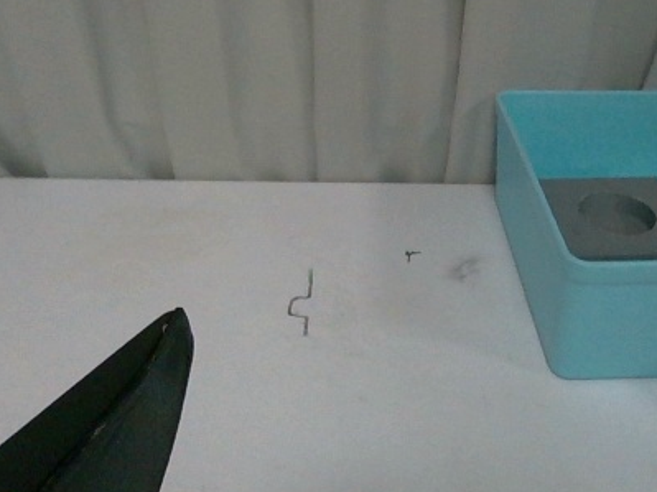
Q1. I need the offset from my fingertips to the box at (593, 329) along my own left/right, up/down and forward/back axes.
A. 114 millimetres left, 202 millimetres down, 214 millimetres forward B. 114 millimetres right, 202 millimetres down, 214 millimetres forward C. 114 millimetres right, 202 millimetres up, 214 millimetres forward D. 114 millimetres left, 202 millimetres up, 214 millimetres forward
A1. B.

